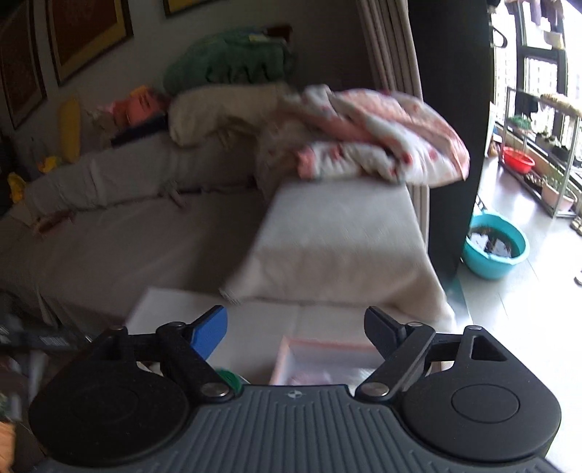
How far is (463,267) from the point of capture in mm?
1151

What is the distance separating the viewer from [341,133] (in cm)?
49.2

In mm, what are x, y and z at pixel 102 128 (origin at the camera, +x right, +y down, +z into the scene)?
(-986, -610, 1023)

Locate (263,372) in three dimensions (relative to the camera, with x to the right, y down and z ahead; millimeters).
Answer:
(-48, 182, 369)

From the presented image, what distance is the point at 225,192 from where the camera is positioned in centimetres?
96.4

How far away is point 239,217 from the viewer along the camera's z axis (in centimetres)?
81.7

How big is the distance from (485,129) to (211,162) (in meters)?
1.019

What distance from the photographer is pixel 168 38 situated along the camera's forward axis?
862 millimetres

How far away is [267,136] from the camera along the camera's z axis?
24.76 inches

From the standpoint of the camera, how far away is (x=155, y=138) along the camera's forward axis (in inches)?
37.24

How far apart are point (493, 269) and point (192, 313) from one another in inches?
47.63

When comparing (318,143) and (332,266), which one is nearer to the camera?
(332,266)

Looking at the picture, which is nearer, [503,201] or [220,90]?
[220,90]

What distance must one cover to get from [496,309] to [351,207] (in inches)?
40.07

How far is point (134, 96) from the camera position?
947 millimetres

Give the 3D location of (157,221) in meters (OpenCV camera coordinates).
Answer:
(-0.497, -0.096, 0.886)

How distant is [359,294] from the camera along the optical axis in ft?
1.403

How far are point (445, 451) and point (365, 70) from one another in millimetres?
1125

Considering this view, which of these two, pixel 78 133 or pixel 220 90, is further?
pixel 78 133

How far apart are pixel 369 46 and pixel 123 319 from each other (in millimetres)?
1002

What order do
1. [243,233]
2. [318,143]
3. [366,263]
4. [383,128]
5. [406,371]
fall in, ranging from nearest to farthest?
[406,371] → [366,263] → [383,128] → [318,143] → [243,233]

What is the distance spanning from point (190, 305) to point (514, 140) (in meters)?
3.165

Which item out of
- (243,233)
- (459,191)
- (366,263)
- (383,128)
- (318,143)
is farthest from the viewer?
(459,191)
